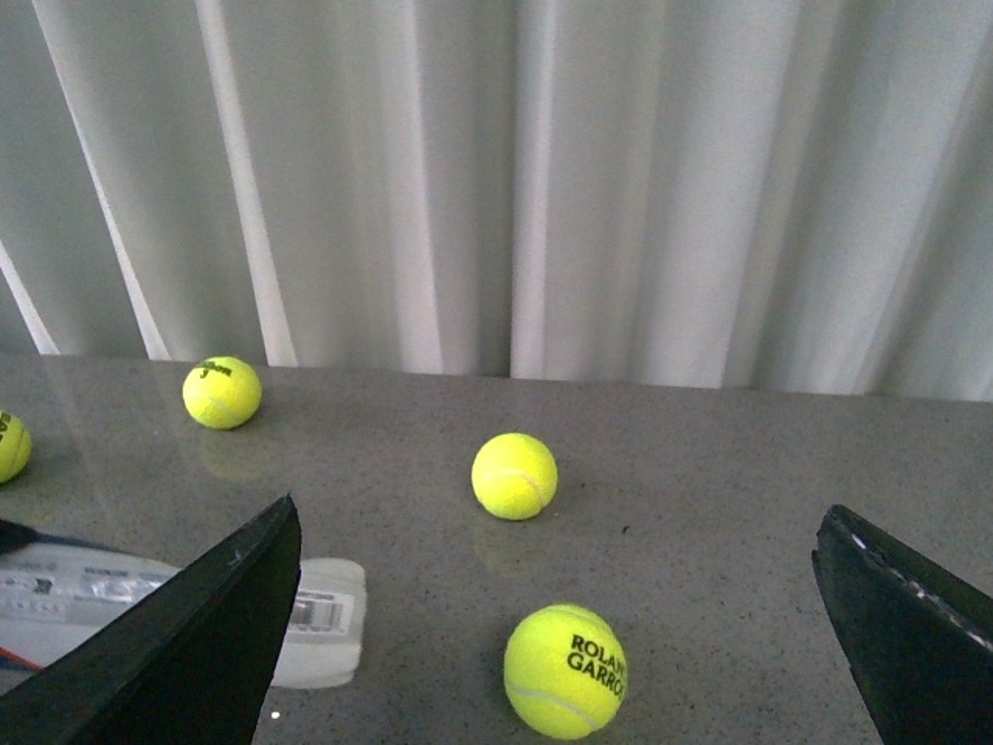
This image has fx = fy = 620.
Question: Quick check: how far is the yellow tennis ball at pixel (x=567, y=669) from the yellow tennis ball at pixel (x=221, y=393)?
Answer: 41.1 centimetres

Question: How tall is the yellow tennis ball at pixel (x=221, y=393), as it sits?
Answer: 6.4 centimetres

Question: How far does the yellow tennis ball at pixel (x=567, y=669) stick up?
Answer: 6.5 centimetres

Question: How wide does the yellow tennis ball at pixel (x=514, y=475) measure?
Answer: 6.6 centimetres

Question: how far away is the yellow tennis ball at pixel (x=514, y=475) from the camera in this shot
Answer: 46.4 centimetres

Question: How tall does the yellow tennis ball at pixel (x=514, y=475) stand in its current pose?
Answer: 6.2 centimetres

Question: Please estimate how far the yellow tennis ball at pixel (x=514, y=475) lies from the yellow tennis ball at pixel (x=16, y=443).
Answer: 42.7 centimetres

